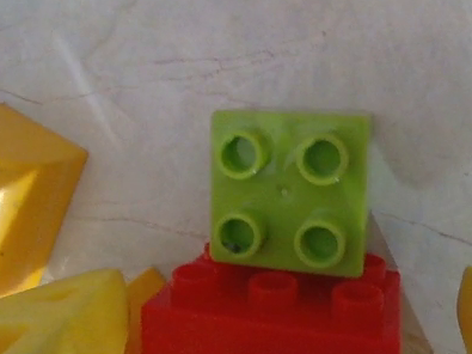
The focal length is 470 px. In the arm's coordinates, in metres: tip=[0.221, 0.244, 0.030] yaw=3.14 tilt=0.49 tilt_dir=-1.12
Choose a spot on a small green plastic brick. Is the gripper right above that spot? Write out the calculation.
Small green plastic brick: pixel (288, 170)
Spot straight below the gripper: (292, 292)
Gap right in the image ≈ 0.000 m
Gap up in the image ≈ 0.025 m
Image right, in the arm's axes = (cos(yaw), sin(yaw)) = (cos(3.14), sin(3.14)) = (-1.000, 0.002)
Image up, in the arm's axes = (-sin(yaw), cos(yaw)) = (-0.002, -1.000)
Move = gap right × image right + gap up × image up = 0.000 × (-1.000, 0.002) + 0.025 × (-0.002, -1.000) = (0.000, -0.025) m
Target = tip + move = (0.221, 0.244) + (0.000, -0.025) = (0.221, 0.219) m
Distance to move = √(0.000² + (-0.025)²) = 0.025 m
Lined up (within 0.02 m)? 0.025 ≥ 0.02, so no
